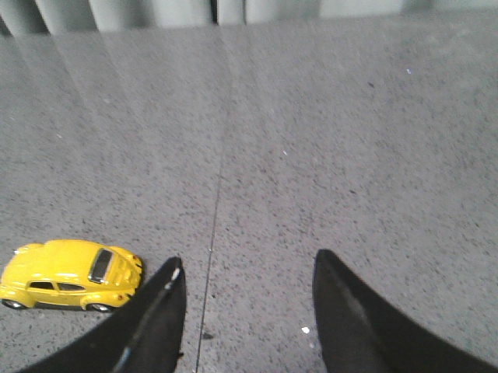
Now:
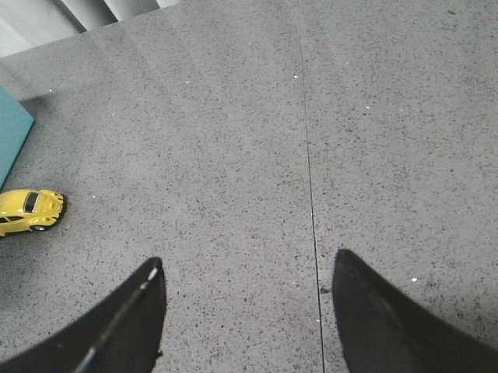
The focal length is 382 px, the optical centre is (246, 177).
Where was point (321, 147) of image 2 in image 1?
[233, 183]
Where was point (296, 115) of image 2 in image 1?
[213, 149]
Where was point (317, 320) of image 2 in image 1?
[192, 372]
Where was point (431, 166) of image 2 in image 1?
[337, 216]
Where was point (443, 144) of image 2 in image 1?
[350, 197]
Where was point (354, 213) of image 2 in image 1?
[255, 253]
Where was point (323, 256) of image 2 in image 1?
[213, 296]
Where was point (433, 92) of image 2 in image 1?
[346, 149]
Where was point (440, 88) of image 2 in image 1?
[353, 146]
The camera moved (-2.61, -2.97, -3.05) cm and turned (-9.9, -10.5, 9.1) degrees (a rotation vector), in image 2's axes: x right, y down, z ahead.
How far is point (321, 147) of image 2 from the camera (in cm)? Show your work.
Match in image 1: (233, 183)
Lens distortion: small
With the camera's turn undone = (233, 183) rotated by (9.9, 10.5, -9.1) degrees = (299, 113)
Parallax in y = 113 - 147 = -34 px
Pixels from centre = 113 - 177 = -64 px
Depth = (focal length * move down - pixels from centre * move ahead) / parallax = (382 * (-2.97) - (-64) * (-3.05)) / (-34) = (-1134.54 - 195.2) / (-34) = -1329.74 / (-34) = 39.1 cm
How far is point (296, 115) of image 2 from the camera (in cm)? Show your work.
Match in image 1: (213, 149)
Lens distortion: small
With the camera's turn undone = (213, 149) rotated by (9.9, 10.5, -9.1) degrees = (274, 81)
Parallax in y = 81 - 115 = -34 px
Pixels from centre = 81 - 177 = -96 px
Depth = (focal length * move down - pixels from centre * move ahead) / parallax = (382 * (-2.97) - (-96) * (-3.05)) / (-34) = (-1134.54 - 292.8) / (-34) = -1427.34 / (-34) = 42.0 cm
